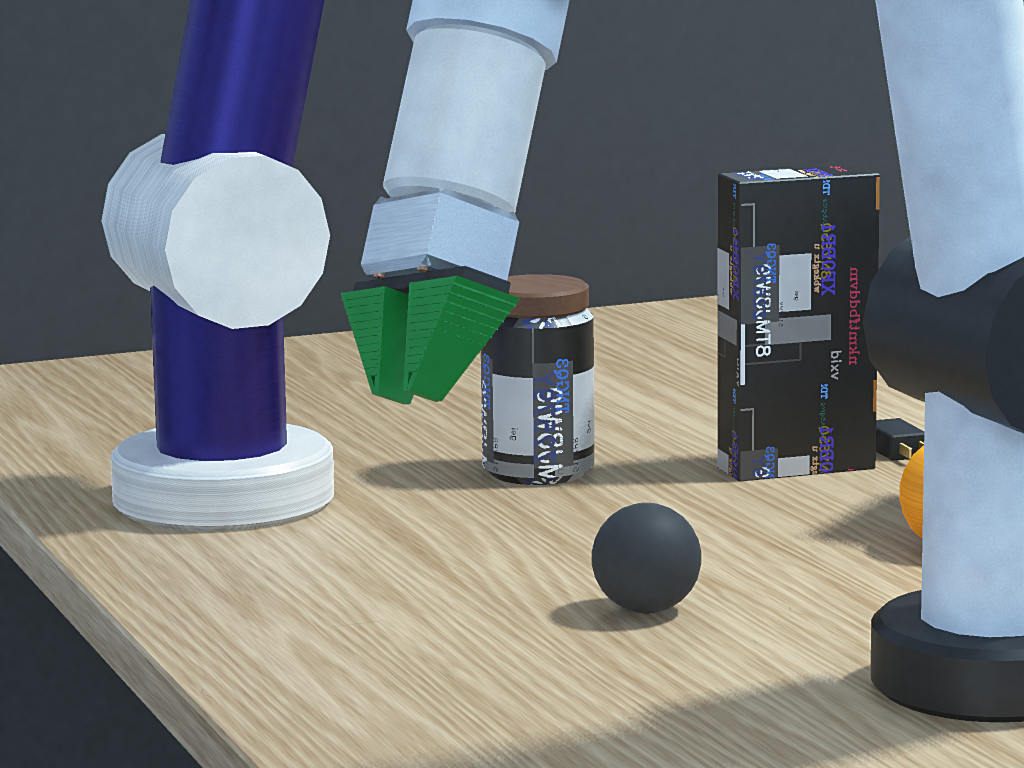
### How much jaw opening does the ball require? Report lengths in centimetres. Return JSON.
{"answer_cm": 6}

### From the camera, how far is the jar? Report lengths in centimetres. Return JSON.
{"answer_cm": 182}

### Would you mind estimating how wide the jar is? Report lengths in centimetres. Return JSON.
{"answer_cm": 7}

### Say which is more distant from the camera: the ball or the box at (796,321). Return JSON.
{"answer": "box"}

